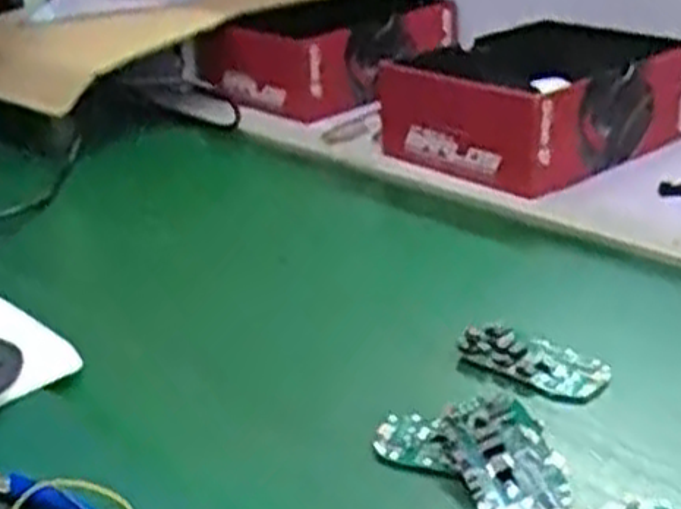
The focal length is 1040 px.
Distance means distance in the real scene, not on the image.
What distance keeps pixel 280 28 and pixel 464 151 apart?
0.281 meters

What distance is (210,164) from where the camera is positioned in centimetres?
107.8

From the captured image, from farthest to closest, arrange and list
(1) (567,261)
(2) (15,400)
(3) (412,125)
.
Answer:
(3) (412,125), (1) (567,261), (2) (15,400)

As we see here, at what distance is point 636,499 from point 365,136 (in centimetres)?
57.9

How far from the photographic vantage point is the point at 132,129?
106.8 cm

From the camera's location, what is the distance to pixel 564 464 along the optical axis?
1.749ft

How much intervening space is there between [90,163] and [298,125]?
0.716 ft

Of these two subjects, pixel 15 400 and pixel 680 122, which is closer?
pixel 15 400

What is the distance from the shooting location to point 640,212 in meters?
0.824

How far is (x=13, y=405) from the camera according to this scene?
625mm

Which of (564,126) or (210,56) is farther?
(210,56)

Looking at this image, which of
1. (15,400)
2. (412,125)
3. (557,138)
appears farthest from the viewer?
(412,125)

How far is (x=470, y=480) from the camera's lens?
1.751 ft

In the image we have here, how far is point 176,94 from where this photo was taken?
1131mm

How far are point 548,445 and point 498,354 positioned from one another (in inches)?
4.08

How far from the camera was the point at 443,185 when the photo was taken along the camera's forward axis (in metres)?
0.918

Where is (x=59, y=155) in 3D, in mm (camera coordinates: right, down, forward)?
(-269, -95, 989)

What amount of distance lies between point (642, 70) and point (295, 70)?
37.1cm

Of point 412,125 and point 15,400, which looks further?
point 412,125

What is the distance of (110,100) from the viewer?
1.036 meters

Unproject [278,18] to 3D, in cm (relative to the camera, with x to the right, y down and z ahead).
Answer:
(-6.4, -24.6, 108.7)

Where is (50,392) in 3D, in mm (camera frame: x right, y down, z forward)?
(-182, 87, 645)

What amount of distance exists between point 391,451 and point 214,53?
2.248 ft
